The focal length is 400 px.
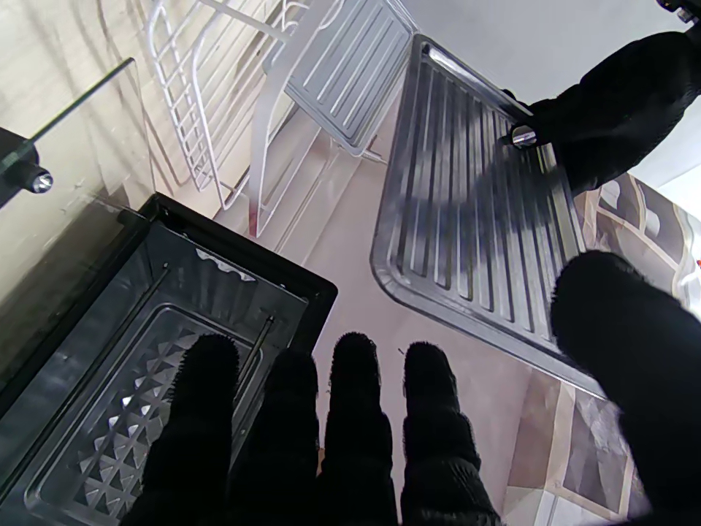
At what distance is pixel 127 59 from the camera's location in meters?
0.242

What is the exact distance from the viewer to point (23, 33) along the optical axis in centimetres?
17.3

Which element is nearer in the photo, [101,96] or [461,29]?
[101,96]

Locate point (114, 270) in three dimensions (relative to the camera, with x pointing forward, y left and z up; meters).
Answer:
(0.297, 0.169, -0.006)

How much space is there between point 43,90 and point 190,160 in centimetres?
17.4

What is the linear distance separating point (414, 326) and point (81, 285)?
1.603 ft

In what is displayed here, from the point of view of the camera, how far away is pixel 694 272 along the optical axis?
78.1 cm

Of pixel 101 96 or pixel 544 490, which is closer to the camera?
pixel 101 96

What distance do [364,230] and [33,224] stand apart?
0.543 metres

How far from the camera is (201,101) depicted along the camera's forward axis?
0.336 m

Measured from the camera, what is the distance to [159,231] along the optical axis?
0.324m

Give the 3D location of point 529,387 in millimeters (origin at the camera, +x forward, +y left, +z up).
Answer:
(658, -303, -211)

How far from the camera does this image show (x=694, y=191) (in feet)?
3.212

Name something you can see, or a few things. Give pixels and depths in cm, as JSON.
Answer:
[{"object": "held tray", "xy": [469, 212], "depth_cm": 21.3}]

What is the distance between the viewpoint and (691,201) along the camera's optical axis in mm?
1002

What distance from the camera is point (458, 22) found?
0.911m

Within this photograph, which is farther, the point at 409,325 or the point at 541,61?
the point at 541,61

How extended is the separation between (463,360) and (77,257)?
0.545m
